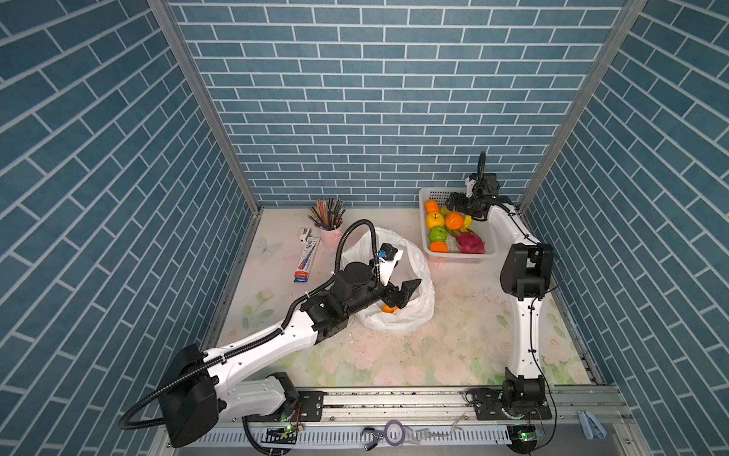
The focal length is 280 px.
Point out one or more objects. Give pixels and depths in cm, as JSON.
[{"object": "green fruit", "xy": [438, 233], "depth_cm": 106.1}, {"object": "yellow fruit", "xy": [435, 219], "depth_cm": 110.3}, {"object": "pink dragon fruit", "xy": [468, 243], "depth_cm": 102.2}, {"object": "coloured pencils bundle", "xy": [322, 213], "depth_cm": 103.0}]
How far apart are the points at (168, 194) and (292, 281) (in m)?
0.453
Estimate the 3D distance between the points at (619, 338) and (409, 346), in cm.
57.9
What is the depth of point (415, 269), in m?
0.857
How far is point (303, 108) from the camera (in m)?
0.929
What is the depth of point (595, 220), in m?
0.857
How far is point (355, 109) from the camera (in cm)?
93.1
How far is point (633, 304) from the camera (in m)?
0.729
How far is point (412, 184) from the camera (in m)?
1.181
